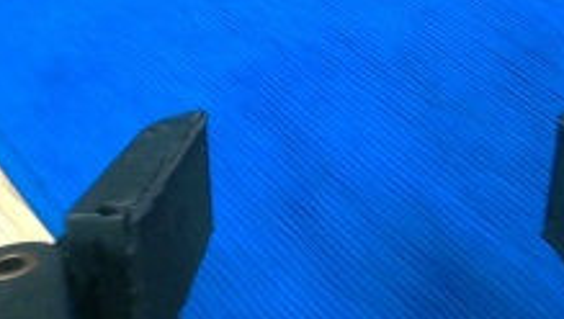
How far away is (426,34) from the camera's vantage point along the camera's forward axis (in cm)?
16.6

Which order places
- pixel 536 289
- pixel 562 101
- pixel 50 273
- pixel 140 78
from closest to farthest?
pixel 50 273, pixel 536 289, pixel 562 101, pixel 140 78

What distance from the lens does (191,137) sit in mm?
90

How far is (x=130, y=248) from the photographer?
0.224 ft

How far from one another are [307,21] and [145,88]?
5.3 centimetres

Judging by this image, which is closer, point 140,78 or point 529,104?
point 529,104

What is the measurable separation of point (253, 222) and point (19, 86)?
0.285 ft

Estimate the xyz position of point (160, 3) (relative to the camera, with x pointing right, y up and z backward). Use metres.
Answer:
(-0.039, 0.051, -0.184)

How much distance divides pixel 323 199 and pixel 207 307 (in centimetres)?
3.9

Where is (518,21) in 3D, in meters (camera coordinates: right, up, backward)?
(0.073, 0.042, -0.164)

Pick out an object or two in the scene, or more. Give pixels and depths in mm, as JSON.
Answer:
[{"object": "blue weave", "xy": [405, 37], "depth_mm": 166}]

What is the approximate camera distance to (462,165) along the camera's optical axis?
0.145 meters

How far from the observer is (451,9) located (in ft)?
0.555

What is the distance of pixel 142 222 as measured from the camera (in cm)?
7.0

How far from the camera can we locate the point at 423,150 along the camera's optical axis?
0.489 feet

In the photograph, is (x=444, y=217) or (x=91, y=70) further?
(x=91, y=70)

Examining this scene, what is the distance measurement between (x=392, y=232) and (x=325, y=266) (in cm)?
1.9

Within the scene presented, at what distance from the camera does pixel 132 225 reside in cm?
6.8
